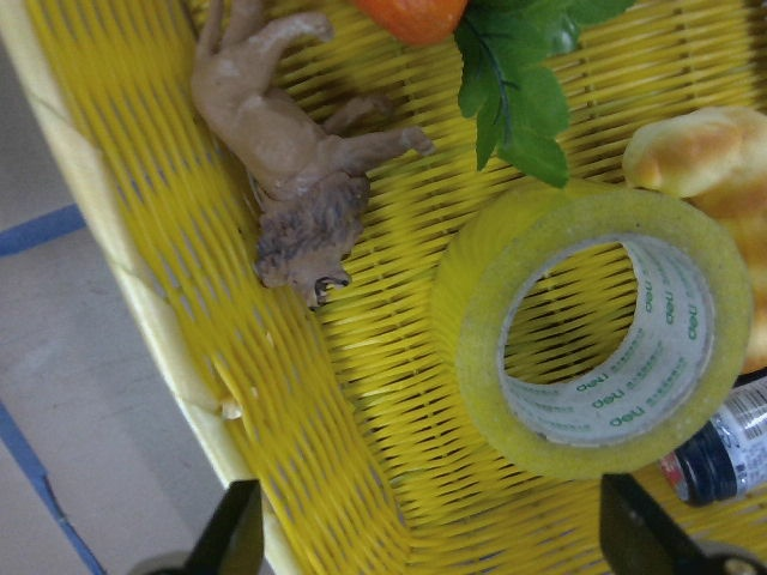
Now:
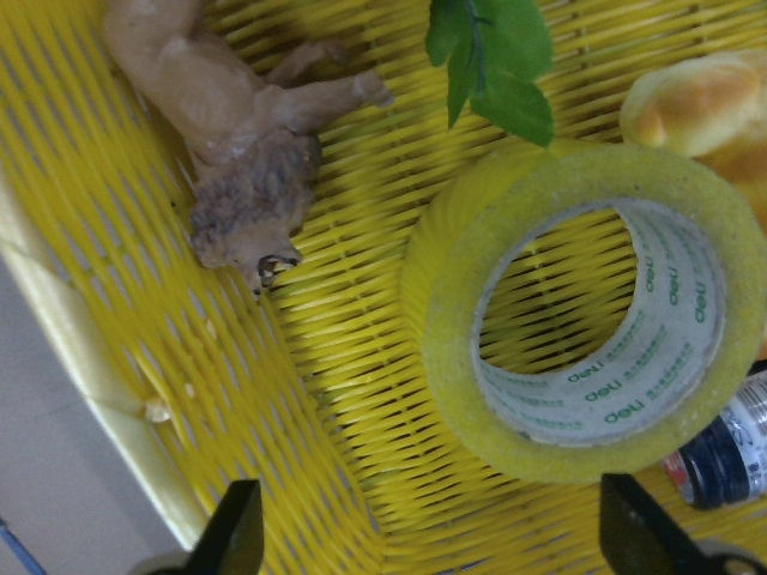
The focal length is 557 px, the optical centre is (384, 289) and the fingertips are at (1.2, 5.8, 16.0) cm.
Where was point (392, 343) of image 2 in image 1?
[421, 354]
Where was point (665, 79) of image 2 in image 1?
[662, 132]
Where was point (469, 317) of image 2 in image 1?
[496, 332]
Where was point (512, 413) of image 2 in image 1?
[530, 417]
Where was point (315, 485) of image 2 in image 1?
[352, 481]
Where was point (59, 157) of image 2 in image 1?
[156, 194]
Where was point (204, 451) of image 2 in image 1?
[265, 446]
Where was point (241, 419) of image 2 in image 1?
[293, 419]
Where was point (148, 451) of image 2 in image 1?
[222, 444]
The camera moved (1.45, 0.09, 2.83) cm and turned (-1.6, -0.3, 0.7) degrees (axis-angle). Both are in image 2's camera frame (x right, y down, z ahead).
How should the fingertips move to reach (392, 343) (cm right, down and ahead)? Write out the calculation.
Same point in image 1: (421, 354)
Lens distortion: small
Without the rotation = (421, 354) rotated by (1.6, 0.3, -0.7) degrees = (425, 338)
Disparity in x = 425 - 392 = 33 px
Pixels from centre = 425 - 384 = 41 px
Depth = (focal length × move right - pixels from centre × move ahead) / disparity = (557 × 1.45 - 41 × 2.83) / 33 = (807.65 - 116.03) / 33 = 691.62 / 33 = 21.0 cm
Right of the camera = (x - centre x) × depth / focal length = (392 - 384) × 21.0 / 557 = 0.3 cm
Down from the camera = (y - centre y) × depth / focal length = (343 - 289) × 21.0 / 557 = 2.0 cm
Offset = (right, down, depth) - fingertips = (0.3, 2.0, 21.0) - (1.2, 5.8, 16.0) = (-0.9, -3.8, 5.0) cm
If I closed now, would that point be between the fingertips? no
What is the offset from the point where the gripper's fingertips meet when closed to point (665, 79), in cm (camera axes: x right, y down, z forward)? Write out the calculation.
Same point in image 1: (662, 132)
Lens distortion: small
Without the rotation = (662, 132) rotated by (1.6, 0.3, -0.7) degrees = (666, 111)
Disparity in y = 111 - 79 = 32 px
Pixels from centre = 111 - 289 = -178 px
Depth = (focal length × move down - pixels from centre × move ahead) / disparity = (557 × 0.09 - (-178) × 2.83) / 32 = (50.13 - (-503.74)) / 32 = 553.87 / 32 = 17.3 cm
Right of the camera = (x - centre x) × depth / focal length = (665 - 384) × 17.3 / 557 = 8.7 cm
Down from the camera = (y - centre y) × depth / focal length = (79 - 289) × 17.3 / 557 = -6.5 cm
Offset = (right, down, depth) - fingertips = (8.7, -6.5, 17.3) - (1.2, 5.8, 16.0) = (7.5, -12.3, 1.3) cm
If I closed now, would that point be between the fingertips? no
